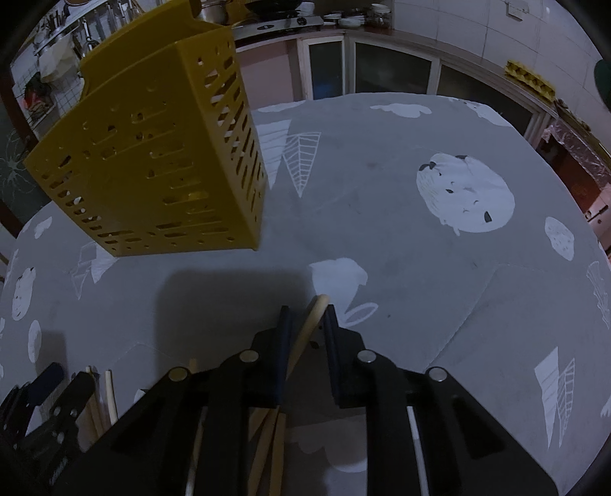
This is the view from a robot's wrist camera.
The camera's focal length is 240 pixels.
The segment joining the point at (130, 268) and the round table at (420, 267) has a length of 0.219 metres.
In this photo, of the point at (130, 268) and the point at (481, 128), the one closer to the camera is the point at (130, 268).
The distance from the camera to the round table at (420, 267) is 0.135 metres.
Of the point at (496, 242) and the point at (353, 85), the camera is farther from the point at (353, 85).
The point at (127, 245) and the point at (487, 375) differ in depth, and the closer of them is the point at (487, 375).
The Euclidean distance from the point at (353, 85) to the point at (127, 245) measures 1.424 metres.
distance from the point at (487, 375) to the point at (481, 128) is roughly 0.300 metres
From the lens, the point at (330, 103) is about 0.239 metres away.
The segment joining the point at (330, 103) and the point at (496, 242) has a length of 0.229 metres.
